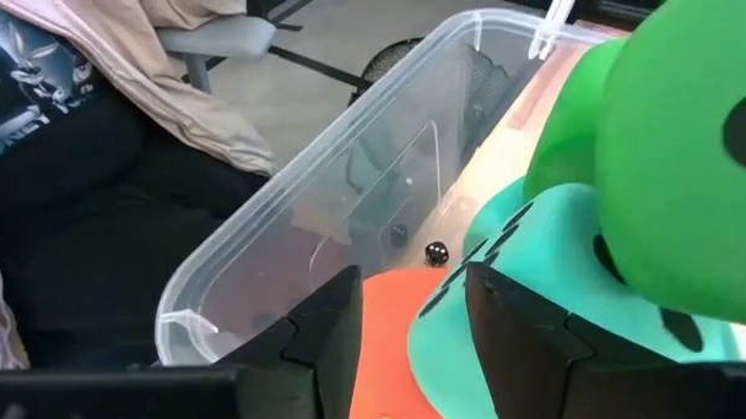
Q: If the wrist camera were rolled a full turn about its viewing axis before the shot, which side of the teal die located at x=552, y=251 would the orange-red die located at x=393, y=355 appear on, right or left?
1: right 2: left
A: 2: left
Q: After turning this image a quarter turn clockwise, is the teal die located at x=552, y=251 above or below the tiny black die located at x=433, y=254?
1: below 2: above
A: 1: below
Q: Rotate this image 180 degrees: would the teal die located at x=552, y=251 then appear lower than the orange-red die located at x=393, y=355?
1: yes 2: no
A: 1: yes
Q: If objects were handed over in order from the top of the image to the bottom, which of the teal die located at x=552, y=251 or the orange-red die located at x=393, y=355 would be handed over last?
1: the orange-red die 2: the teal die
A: 1: the orange-red die
